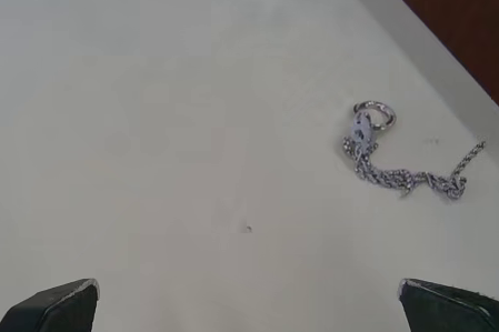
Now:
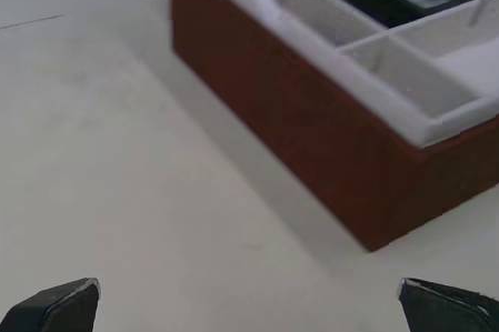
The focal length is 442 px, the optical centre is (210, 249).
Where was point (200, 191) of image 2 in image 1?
[372, 89]
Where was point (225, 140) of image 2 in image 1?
[393, 41]
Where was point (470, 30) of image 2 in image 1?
out of view
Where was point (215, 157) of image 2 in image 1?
[384, 57]
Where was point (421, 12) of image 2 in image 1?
out of view
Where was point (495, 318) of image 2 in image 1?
on the gripper
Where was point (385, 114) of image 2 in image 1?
out of view
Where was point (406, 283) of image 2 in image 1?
on the gripper
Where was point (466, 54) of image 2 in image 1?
out of view
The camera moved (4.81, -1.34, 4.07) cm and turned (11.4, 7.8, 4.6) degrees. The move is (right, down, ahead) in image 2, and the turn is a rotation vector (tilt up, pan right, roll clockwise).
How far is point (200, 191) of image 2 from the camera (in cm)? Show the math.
Same point in image 1: (372, 89)
Lens distortion: small
With the camera's turn undone = (372, 89) rotated by (-11.4, -7.8, -4.6) degrees = (292, 178)
Shift in x = 292 - 200 = 92 px
Pixels from centre = 292 - 210 = 82 px
Depth = (focal length × move right - pixels from centre × move ahead) / shift = (442 × 4.81 - 82 × 4.07) / 92 = (2126.02 - 333.74) / 92 = 1792.28 / 92 = 19.5 cm
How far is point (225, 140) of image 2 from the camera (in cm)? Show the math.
Same point in image 1: (393, 41)
Lens distortion: small
With the camera's turn undone = (393, 41) rotated by (-11.4, -7.8, -4.6) degrees = (304, 137)
Shift in x = 304 - 225 = 79 px
Pixels from centre = 304 - 210 = 94 px
Depth = (focal length × move right - pixels from centre × move ahead) / shift = (442 × 4.81 - 94 × 4.07) / 79 = (2126.02 - 382.58) / 79 = 1743.44 / 79 = 22.1 cm
